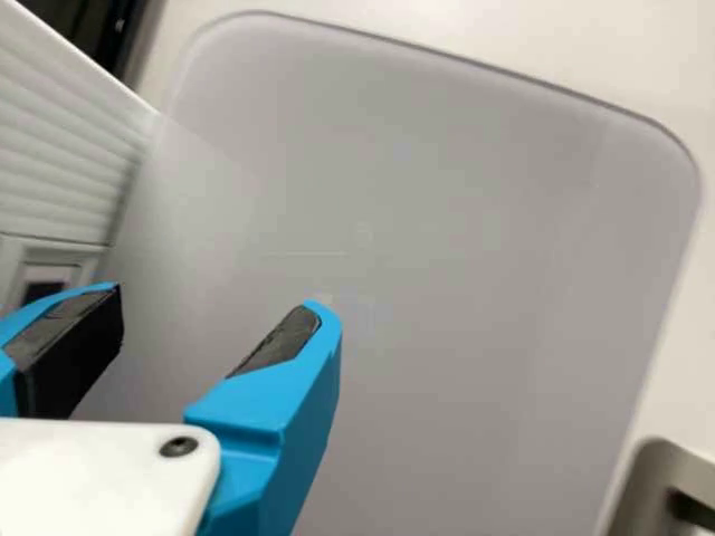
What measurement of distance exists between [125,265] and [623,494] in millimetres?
287

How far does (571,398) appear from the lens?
0.23 metres

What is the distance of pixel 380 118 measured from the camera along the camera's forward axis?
0.25 metres

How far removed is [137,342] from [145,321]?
0.46 inches

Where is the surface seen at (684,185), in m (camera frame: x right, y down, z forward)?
(0.157, -0.039, 0.244)

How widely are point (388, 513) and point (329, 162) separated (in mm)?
172

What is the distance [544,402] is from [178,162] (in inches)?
8.48

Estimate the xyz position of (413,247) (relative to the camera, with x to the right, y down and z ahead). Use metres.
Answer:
(0.028, -0.010, 0.245)

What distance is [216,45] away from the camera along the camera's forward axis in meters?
0.26

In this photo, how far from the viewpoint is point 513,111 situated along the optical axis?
0.800ft

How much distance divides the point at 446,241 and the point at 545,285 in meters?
0.05

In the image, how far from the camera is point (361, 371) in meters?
0.24

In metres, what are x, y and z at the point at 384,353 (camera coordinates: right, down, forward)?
(0.013, 0.042, 0.243)

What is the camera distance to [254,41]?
0.26 meters

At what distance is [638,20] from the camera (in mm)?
341

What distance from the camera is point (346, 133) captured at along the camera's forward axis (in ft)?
0.82

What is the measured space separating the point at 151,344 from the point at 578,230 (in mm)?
217

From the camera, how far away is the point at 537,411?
9.23 inches
